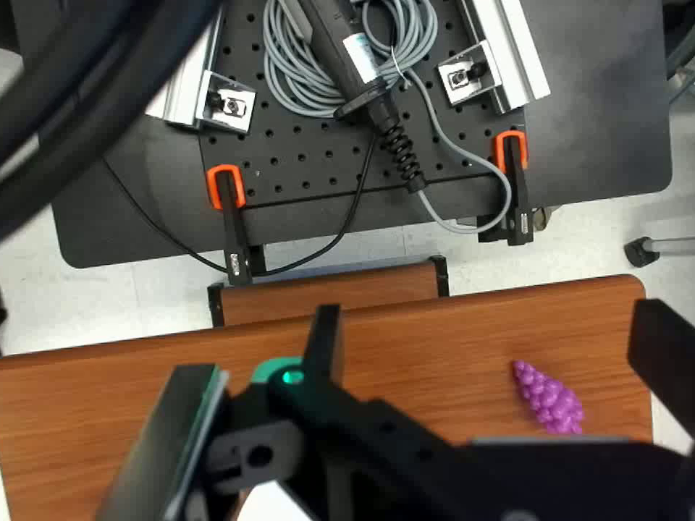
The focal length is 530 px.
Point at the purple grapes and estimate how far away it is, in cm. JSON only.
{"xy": [548, 398], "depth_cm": 48.5}
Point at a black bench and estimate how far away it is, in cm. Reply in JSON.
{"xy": [599, 129], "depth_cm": 53.1}
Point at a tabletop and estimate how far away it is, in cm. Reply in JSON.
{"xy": [426, 354], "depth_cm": 48.7}
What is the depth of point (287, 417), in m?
0.108
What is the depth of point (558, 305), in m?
0.498
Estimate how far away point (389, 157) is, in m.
0.504
